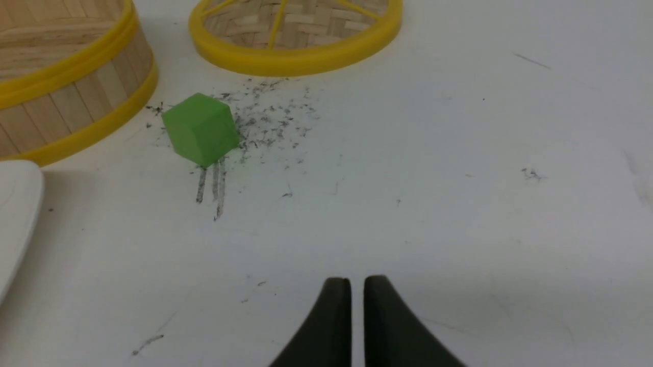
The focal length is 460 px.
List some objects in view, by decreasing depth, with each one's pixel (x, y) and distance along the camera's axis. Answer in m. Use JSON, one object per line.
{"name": "yellow bamboo basket", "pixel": [262, 37], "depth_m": 0.421}
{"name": "yellow bamboo basket", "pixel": [73, 73], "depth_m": 0.327}
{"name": "green cube", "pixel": [201, 129], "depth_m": 0.308}
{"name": "white plate", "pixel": [22, 183], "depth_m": 0.298}

